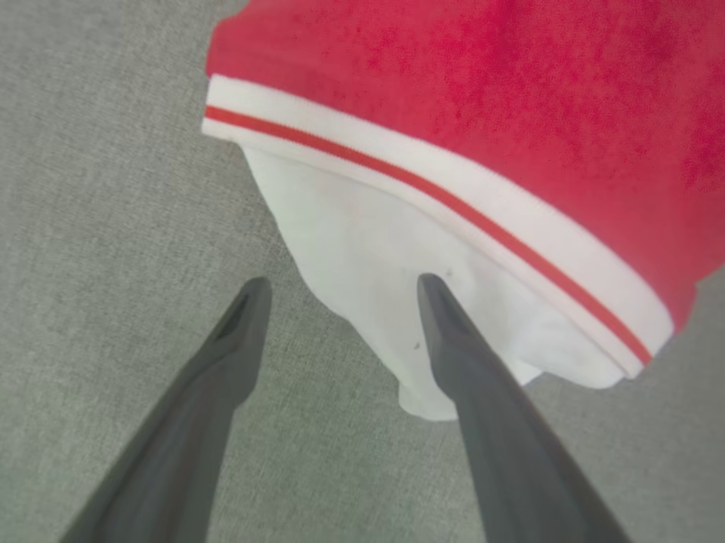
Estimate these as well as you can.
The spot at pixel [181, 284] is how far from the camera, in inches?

About 5.6 in.

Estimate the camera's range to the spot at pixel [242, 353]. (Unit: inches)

Around 3.2 in.

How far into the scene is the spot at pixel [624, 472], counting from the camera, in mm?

The camera is 153 mm from the spot at pixel [624, 472].

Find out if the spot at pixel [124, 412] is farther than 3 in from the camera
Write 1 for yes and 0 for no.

1

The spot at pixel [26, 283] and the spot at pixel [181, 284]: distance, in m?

It's about 0.067 m.

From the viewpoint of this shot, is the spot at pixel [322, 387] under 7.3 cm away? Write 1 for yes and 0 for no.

0

